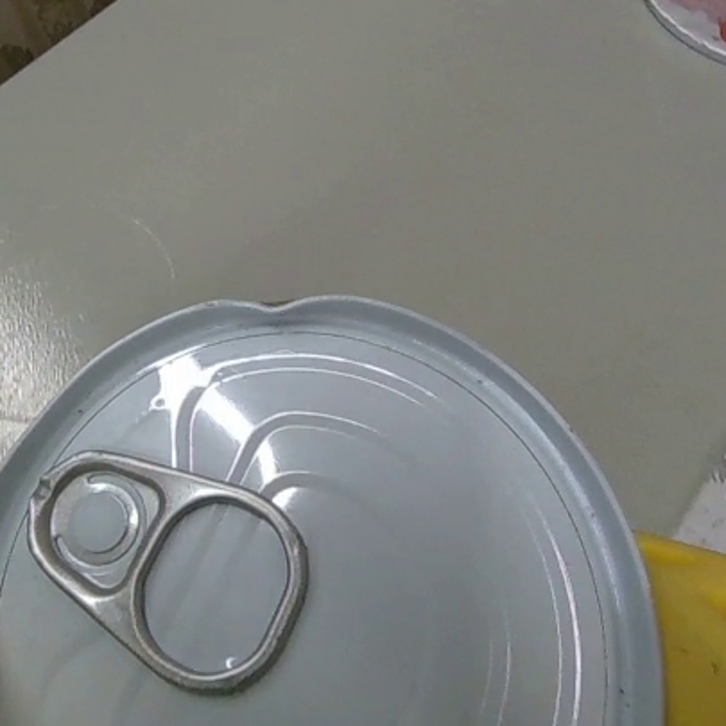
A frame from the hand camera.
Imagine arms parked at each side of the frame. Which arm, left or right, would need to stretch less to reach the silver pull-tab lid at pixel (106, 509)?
Left
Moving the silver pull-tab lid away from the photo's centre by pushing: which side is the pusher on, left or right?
Right
